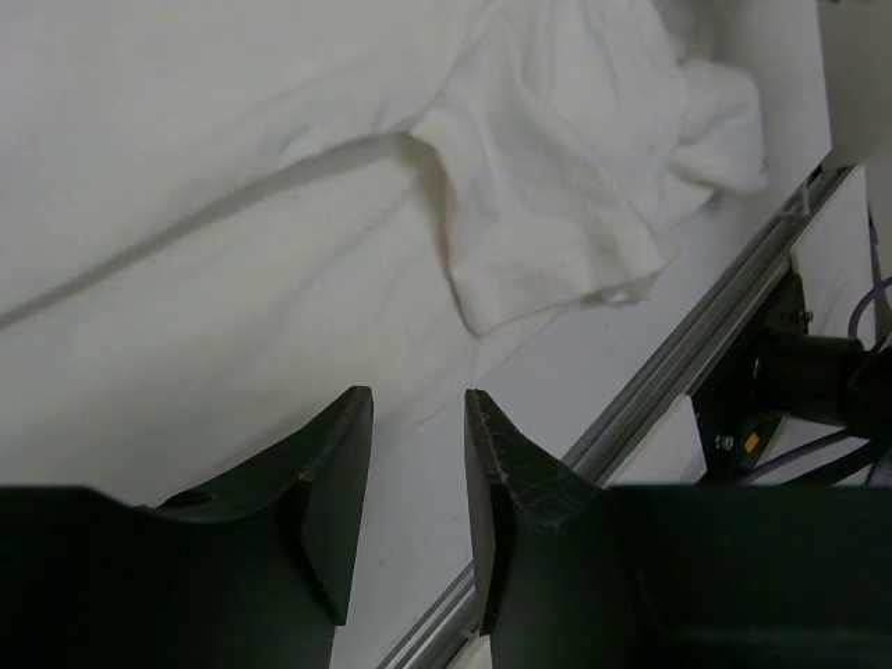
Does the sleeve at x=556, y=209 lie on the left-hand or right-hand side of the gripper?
Easy: right.
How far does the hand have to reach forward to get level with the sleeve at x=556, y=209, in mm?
It's 128 mm.
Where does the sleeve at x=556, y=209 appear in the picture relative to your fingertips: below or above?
In the picture, the sleeve at x=556, y=209 is above the fingertips.
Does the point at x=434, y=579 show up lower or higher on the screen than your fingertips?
In the image, the point at x=434, y=579 appears lower than the fingertips.
